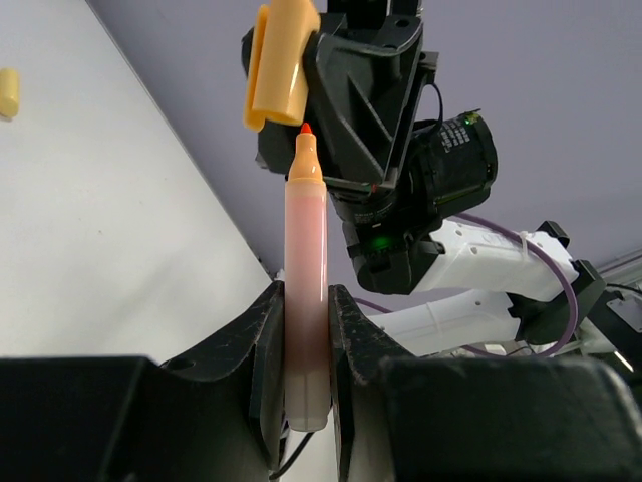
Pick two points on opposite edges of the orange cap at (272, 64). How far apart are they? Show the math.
Real size ≈ 1.8 cm
Opposite edges: (250, 61), (302, 68)
Apparent size = √((302 − 250)² + (68 − 61)²) = 52 px
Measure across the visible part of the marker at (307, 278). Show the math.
Real size ≈ 1.3 cm
Opposite edges: (285, 278), (326, 278)
Apparent size = 326 − 285 = 41 px
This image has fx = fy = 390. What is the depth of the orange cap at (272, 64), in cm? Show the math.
Depth = focal length × real size / apparent size = 390 × 1.8 / 52 = 13.5 cm
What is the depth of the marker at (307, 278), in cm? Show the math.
Depth = focal length × real size / apparent size = 390 × 1.3 / 41 = 12.4 cm
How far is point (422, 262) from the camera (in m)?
0.34
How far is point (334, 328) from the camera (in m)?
0.10
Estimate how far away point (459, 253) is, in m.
0.35
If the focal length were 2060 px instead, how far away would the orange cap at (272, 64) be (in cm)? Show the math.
Depth = focal length × real size / apparent size = 2060 × 1.8 / 52 = 71.3 cm
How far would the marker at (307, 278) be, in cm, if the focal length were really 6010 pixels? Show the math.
Depth = focal length × real size / apparent size = 6010 × 1.3 / 41 = 190.6 cm
